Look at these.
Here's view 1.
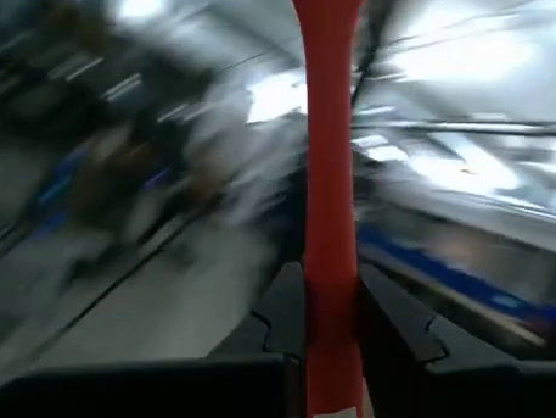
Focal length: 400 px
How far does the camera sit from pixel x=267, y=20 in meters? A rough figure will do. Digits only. 3.5
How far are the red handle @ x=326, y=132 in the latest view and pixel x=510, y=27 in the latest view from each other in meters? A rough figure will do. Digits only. 3.1
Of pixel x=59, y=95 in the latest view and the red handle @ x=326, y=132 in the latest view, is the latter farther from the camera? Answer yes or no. no
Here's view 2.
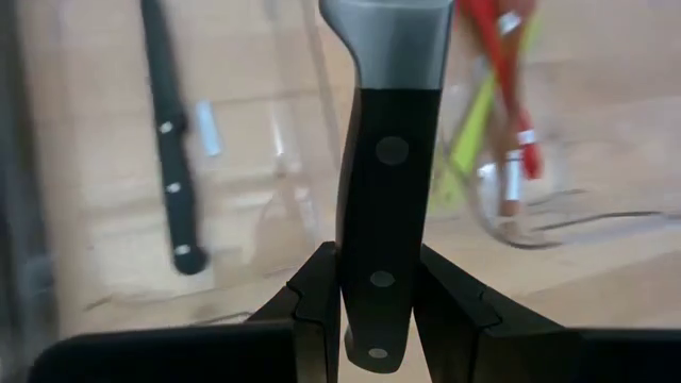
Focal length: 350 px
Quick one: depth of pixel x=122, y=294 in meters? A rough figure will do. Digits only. 0.2
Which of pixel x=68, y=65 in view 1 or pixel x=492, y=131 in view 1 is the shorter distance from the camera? pixel x=68, y=65 in view 1
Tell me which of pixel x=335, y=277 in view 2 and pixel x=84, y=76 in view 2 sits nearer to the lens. pixel x=335, y=277 in view 2
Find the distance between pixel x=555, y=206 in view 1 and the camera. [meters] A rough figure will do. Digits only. 3.5
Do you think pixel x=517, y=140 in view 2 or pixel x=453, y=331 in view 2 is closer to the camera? pixel x=453, y=331 in view 2
